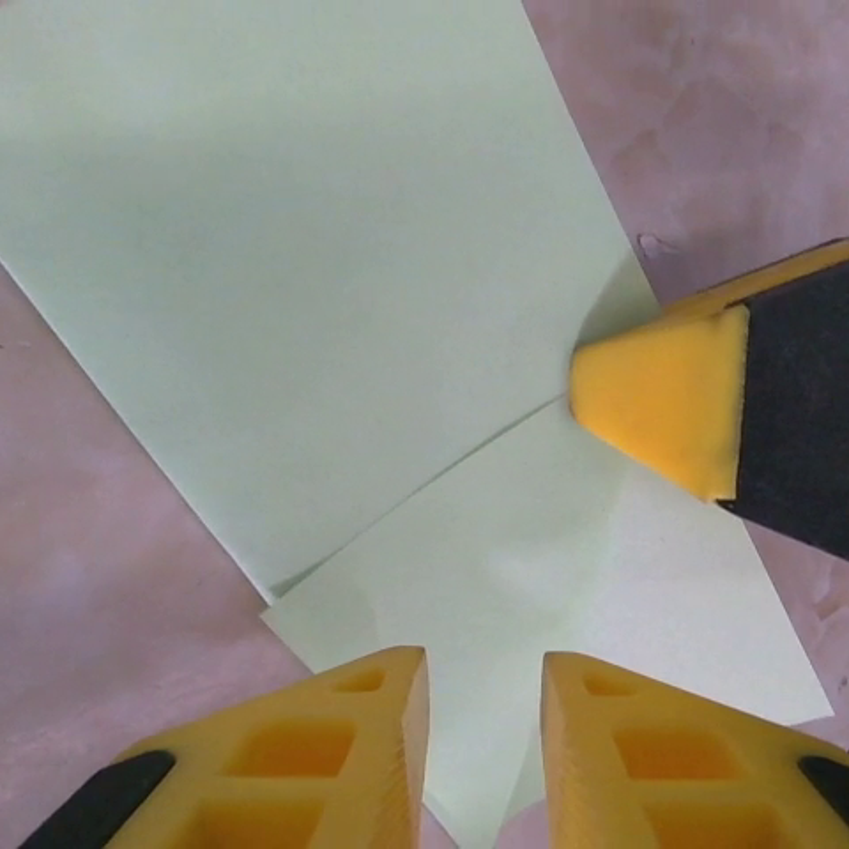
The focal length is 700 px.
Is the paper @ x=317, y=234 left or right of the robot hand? Left.
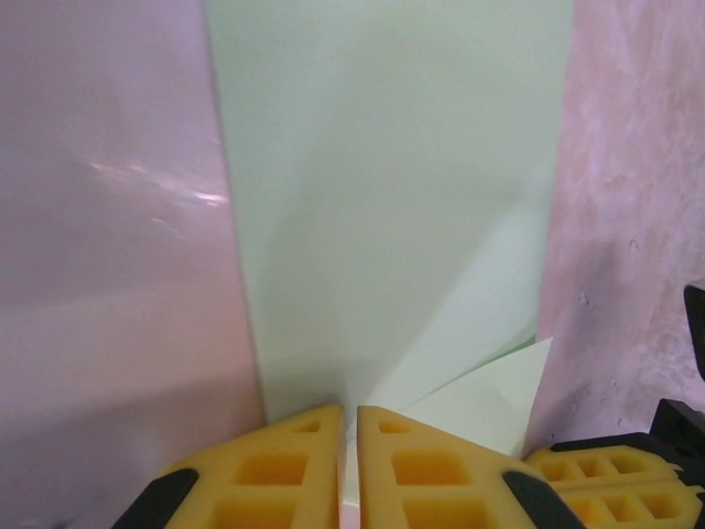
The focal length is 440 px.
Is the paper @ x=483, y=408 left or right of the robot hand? Right.
